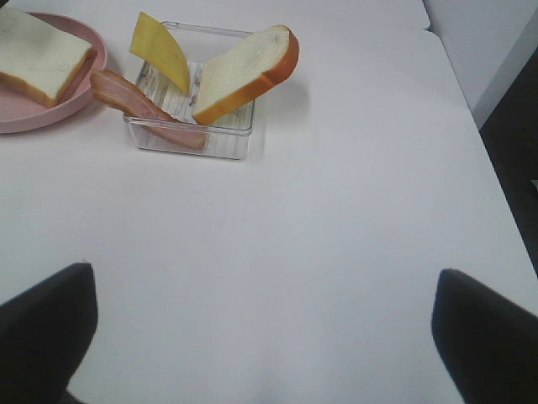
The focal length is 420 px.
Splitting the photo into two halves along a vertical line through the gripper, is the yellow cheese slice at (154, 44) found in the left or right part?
left
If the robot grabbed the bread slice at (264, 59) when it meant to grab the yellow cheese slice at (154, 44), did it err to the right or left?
right
